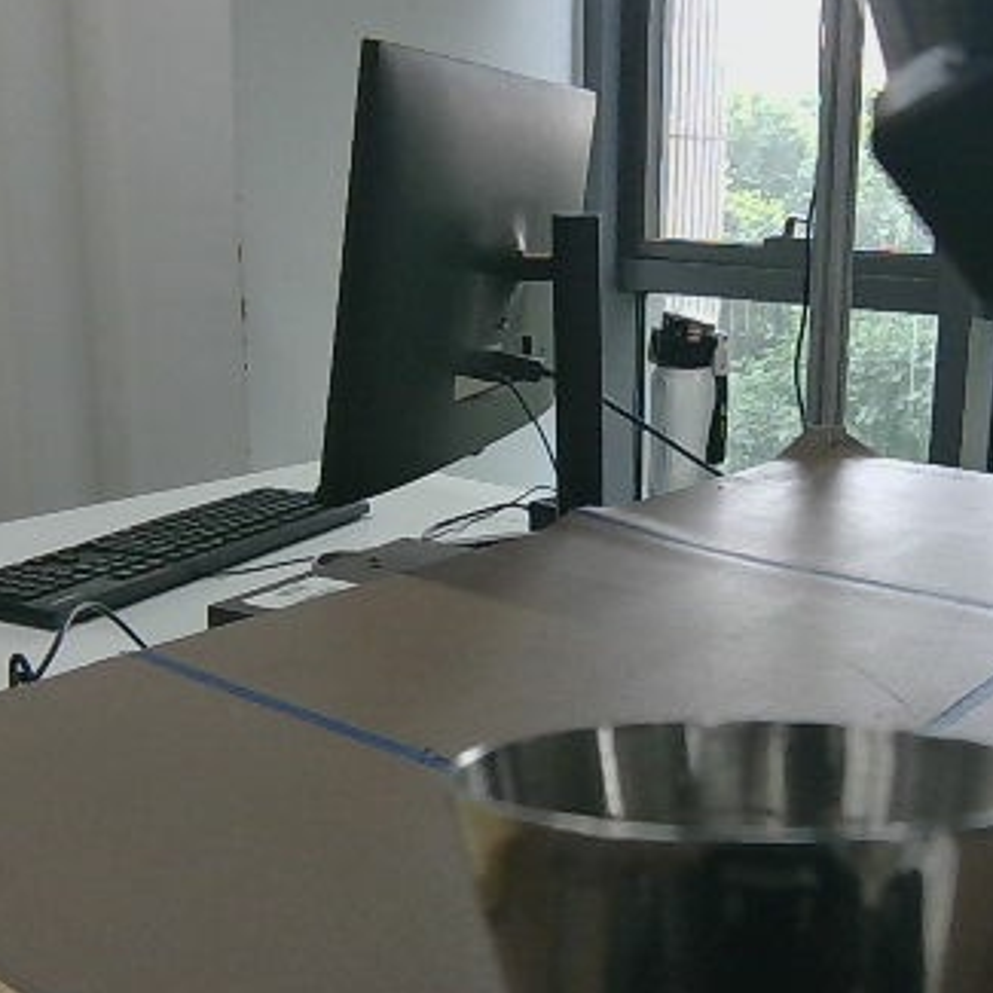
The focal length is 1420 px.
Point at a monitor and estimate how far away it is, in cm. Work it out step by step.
Location: (469, 157)
Edge pixels: (439, 470), (479, 65)
Apparent size = sqrt((479 - 439)**2 + (470 - 65)**2) = 407 px
True size ~ 31.4 cm
Depth = focal length * true size / apparent size = 1420 * 31.4 / 407 = 109.6 cm
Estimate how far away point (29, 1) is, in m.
2.376
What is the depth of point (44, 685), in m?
0.746
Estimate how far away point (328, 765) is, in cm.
65.7
